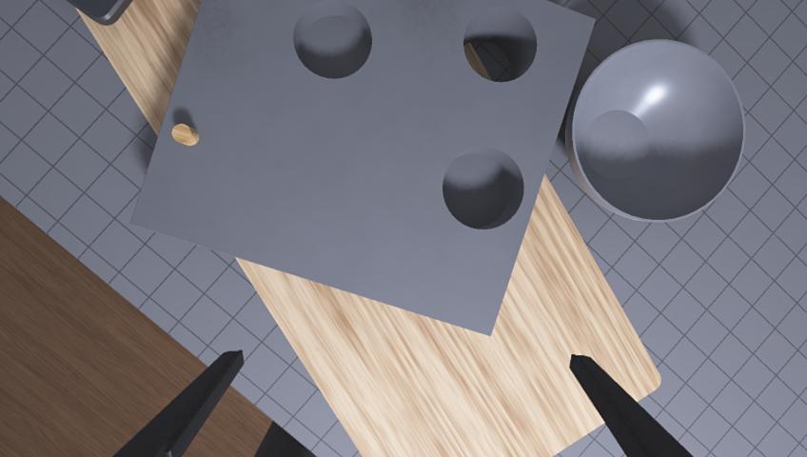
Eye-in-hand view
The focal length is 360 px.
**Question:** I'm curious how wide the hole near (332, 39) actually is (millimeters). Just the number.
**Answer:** 44

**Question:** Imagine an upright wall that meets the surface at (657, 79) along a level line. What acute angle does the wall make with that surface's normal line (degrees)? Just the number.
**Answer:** 49

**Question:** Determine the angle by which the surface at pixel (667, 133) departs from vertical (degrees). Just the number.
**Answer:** 52

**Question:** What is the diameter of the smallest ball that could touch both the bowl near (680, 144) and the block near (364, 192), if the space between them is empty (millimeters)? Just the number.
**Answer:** 4

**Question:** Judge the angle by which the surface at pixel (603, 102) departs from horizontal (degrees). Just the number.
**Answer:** 36

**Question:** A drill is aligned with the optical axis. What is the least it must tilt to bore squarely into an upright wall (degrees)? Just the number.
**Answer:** 86

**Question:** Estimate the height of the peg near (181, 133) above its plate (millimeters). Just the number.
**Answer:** 8

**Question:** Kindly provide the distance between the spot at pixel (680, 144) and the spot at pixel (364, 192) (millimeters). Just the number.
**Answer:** 219

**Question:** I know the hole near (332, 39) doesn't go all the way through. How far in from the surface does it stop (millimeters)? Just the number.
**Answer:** 16

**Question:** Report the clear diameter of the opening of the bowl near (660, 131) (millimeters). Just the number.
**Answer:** 106

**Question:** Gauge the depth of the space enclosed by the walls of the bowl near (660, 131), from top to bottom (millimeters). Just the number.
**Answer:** 39

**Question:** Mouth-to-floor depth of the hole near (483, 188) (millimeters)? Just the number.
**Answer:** 24

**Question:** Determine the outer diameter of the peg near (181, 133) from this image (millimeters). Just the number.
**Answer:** 10

